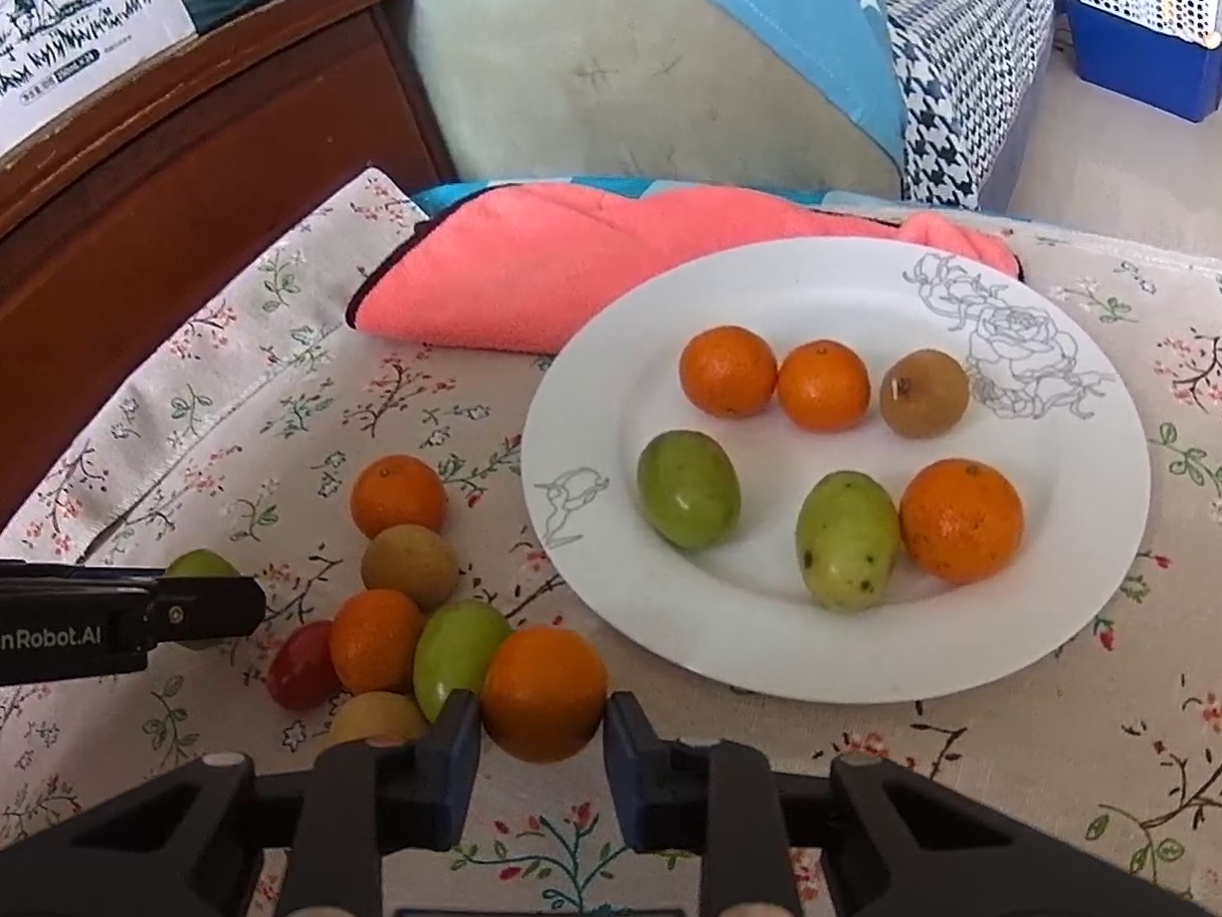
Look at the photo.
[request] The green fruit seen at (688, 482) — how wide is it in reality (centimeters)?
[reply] 2.8 centimeters
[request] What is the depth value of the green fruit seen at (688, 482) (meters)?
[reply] 0.197 meters
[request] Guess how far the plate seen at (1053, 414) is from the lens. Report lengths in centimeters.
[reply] 19.5 centimeters
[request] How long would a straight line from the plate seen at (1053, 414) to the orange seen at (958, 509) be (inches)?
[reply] 3.1 inches
